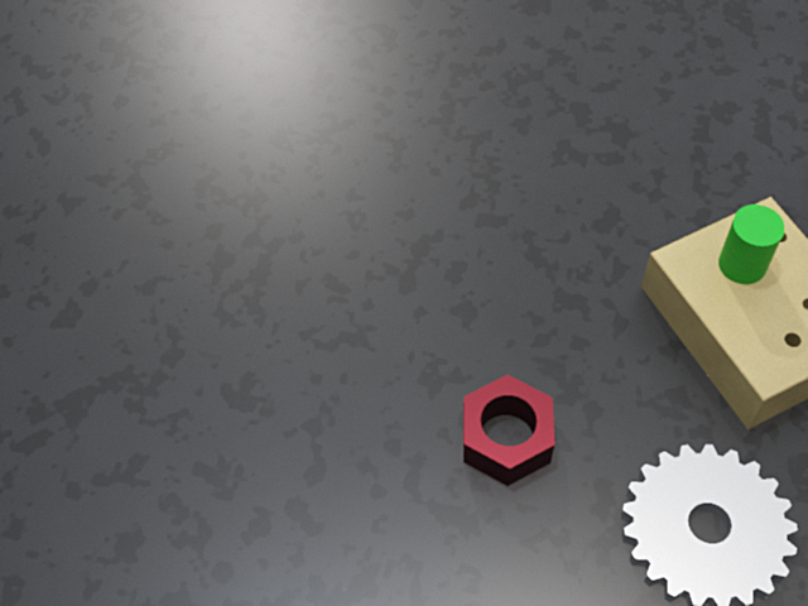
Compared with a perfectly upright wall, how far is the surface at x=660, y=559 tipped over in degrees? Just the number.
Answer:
90
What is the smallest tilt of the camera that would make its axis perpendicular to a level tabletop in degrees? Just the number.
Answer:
31
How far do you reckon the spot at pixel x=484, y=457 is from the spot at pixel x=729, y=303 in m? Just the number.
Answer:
0.109
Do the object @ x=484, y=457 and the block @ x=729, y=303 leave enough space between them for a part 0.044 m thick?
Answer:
Yep
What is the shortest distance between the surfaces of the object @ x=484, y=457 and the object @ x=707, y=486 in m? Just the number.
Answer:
0.029
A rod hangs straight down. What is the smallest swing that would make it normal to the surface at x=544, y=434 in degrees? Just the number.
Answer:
0
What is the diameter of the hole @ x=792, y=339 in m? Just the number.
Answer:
0.006
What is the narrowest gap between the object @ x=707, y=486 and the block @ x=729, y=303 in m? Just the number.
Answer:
0.015
